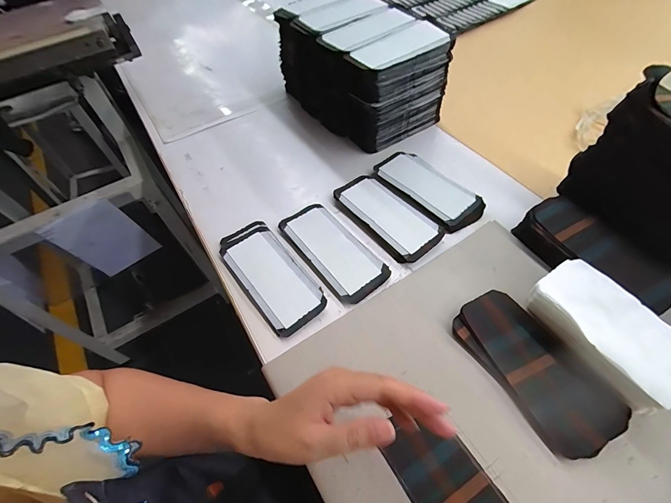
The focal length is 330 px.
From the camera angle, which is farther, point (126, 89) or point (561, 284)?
point (126, 89)

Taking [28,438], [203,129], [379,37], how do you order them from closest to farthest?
[28,438] → [379,37] → [203,129]

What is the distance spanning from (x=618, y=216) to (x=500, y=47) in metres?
0.490

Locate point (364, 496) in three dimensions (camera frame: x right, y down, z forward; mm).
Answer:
(27, 225, 300)

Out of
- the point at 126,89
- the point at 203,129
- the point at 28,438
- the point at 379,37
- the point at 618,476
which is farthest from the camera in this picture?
the point at 126,89

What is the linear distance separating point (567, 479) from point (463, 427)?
0.092 meters

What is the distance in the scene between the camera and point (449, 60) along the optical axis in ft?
1.689

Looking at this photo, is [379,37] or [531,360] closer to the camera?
[531,360]

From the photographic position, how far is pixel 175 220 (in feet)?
2.765

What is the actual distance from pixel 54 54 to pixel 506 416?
2.760ft

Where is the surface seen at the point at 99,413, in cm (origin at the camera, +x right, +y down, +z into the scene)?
(-21.7, 14.9, 30.1)

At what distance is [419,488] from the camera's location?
299 mm

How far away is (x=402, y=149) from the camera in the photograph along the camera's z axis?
0.565 metres

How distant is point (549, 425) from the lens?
0.315m

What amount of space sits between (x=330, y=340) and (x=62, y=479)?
0.247 metres

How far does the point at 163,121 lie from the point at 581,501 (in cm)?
82.5

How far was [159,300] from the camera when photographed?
1033 mm

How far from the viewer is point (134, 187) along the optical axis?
2.302ft

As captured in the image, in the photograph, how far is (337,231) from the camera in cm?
45.4

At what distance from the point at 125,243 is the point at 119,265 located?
79 mm

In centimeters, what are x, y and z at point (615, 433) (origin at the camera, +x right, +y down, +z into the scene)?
(25.7, 16.7, 30.1)

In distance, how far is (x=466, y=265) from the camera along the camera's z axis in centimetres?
42.5
